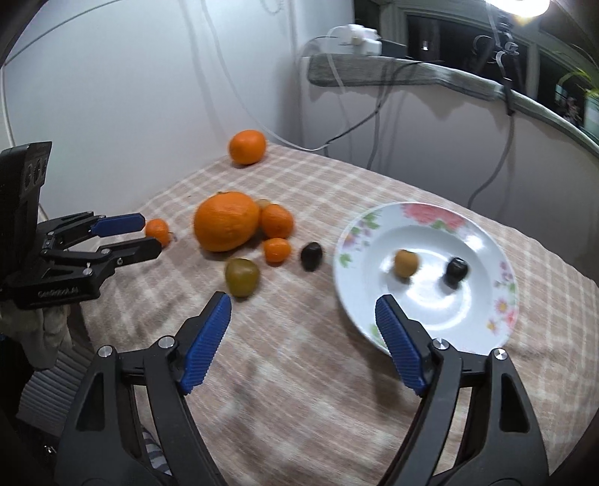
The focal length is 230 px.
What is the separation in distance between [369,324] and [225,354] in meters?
0.114

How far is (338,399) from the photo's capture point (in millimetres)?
130

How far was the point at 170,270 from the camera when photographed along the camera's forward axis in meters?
0.227

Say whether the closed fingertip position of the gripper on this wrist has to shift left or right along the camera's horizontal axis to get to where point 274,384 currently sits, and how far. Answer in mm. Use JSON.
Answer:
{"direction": "left", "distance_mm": 21}

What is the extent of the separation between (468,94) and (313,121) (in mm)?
396

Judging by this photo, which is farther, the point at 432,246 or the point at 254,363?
the point at 432,246

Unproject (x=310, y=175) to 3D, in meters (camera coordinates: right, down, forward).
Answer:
(0.014, -0.096, 0.354)

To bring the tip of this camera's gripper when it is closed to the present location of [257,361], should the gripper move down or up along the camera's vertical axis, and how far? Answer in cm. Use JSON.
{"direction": "down", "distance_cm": 5.9}

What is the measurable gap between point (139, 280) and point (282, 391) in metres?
0.200

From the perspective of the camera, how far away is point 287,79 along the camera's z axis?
483mm

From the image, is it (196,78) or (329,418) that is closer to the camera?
(329,418)

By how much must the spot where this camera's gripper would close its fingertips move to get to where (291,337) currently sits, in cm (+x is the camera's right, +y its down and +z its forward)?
(-0.9, 4.3, 4.1)

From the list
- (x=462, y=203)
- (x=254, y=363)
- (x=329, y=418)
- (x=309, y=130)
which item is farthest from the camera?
(x=309, y=130)

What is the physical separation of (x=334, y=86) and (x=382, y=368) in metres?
0.542

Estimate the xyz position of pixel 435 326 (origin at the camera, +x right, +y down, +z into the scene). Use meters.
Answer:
(0.112, 0.075, 0.158)

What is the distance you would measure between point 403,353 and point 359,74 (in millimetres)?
514

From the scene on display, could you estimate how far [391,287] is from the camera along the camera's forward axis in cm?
19.2

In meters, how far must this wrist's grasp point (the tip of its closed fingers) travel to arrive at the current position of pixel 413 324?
0.065

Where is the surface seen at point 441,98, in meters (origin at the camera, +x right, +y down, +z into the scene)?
(0.268, -0.263, 0.321)

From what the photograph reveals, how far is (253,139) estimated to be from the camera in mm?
380

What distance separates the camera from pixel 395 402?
122 millimetres

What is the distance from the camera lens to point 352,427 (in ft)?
0.370

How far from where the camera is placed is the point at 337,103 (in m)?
0.481

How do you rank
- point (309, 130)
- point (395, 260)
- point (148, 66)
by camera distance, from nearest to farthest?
point (395, 260) → point (148, 66) → point (309, 130)

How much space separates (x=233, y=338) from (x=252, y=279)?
0.054 meters

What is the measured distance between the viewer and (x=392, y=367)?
14.3 cm

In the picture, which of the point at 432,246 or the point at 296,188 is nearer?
the point at 432,246
